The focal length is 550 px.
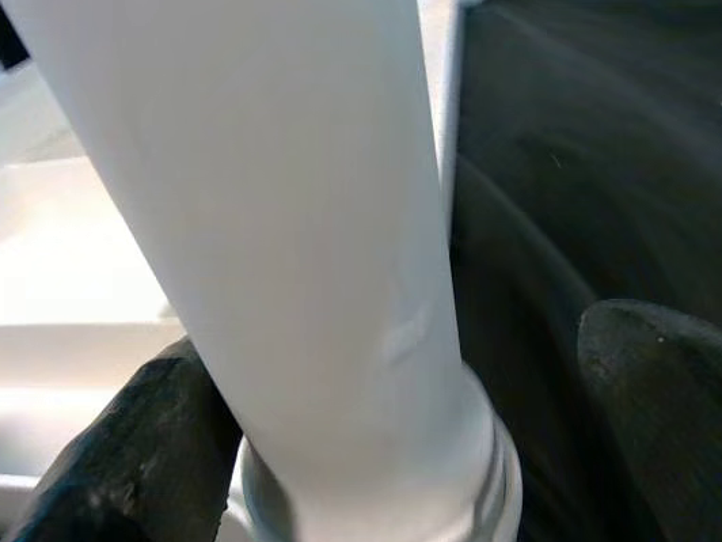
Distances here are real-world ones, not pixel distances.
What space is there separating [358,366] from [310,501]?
1.19 inches

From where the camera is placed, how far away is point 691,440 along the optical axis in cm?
6.9

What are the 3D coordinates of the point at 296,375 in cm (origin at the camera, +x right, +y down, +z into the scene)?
(-0.7, 1.2, 6.4)

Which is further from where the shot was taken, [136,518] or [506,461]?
[506,461]

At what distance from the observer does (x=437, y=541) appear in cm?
8.0

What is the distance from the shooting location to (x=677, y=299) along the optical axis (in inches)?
6.91

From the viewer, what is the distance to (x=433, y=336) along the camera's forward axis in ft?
0.227

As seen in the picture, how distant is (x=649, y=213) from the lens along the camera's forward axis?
21.9cm

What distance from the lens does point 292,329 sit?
0.060m

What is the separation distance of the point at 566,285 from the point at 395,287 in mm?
143

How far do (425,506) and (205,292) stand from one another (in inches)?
1.86

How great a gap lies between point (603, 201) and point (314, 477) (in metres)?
0.199

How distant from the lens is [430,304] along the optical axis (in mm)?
67

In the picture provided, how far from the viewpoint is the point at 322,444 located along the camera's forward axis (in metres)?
0.071

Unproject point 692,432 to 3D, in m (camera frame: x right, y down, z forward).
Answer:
(0.042, 0.021, 0.068)

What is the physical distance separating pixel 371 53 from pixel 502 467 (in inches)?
2.63

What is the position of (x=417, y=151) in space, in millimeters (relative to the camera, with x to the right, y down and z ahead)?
(6, -13, 60)

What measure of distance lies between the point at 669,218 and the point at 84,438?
0.721 ft

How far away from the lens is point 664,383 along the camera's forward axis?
7.4 cm

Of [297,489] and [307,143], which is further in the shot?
[297,489]

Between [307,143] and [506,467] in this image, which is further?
[506,467]
